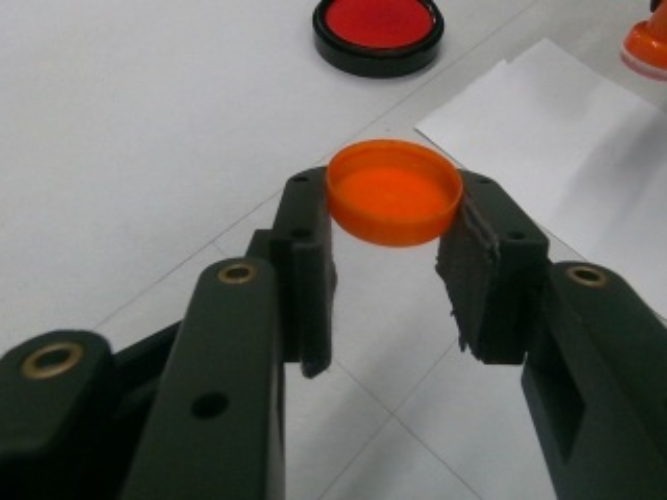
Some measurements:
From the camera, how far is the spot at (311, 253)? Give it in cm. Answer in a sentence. In camera coordinates, the spot at (311, 253) has a depth of 8.0 centimetres.
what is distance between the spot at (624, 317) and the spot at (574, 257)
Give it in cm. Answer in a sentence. The direct distance between the spot at (624, 317) and the spot at (574, 257) works out to 11.9 centimetres.
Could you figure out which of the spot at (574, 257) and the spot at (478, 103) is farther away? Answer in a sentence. Seen from the camera, of the spot at (574, 257) and the spot at (478, 103) the further one is the spot at (478, 103).
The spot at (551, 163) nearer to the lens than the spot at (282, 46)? yes
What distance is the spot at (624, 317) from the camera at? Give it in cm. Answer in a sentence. The z-distance from the camera to the spot at (624, 317) is 6.5 centimetres.
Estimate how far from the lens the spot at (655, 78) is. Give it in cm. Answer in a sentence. The estimated depth of the spot at (655, 78) from the camera is 16.2 centimetres.
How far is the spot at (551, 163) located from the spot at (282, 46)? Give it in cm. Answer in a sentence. Taking depth into account, the spot at (551, 163) and the spot at (282, 46) are 14.9 centimetres apart.
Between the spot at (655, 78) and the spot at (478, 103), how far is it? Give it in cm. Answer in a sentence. The Euclidean distance from the spot at (478, 103) to the spot at (655, 78) measures 7.6 centimetres.
